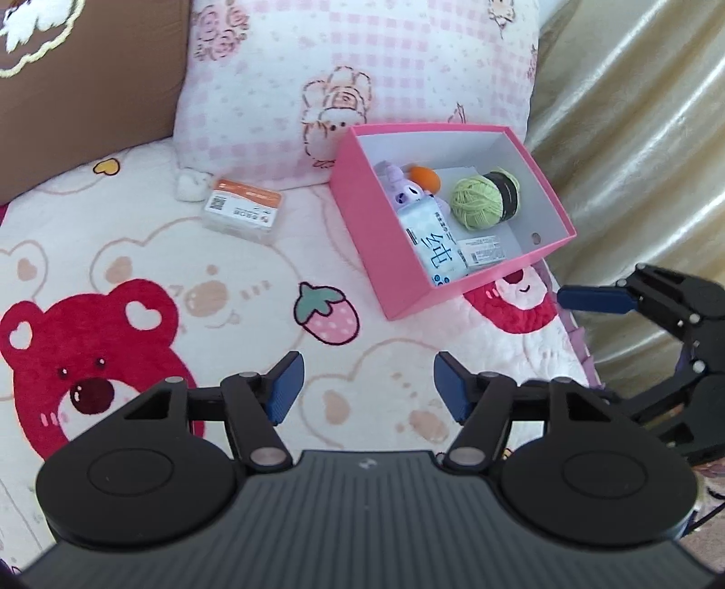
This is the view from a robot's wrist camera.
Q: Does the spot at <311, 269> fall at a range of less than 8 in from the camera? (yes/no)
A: no
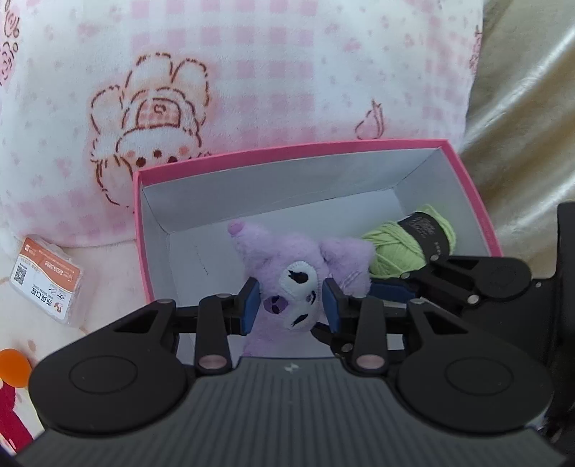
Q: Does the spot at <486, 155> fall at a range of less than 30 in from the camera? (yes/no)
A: yes
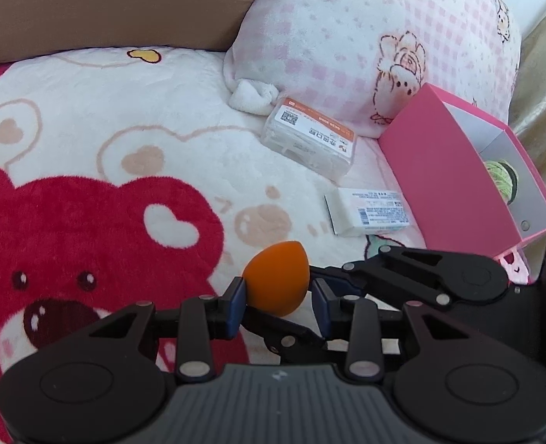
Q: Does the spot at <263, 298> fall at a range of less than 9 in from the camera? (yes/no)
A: yes
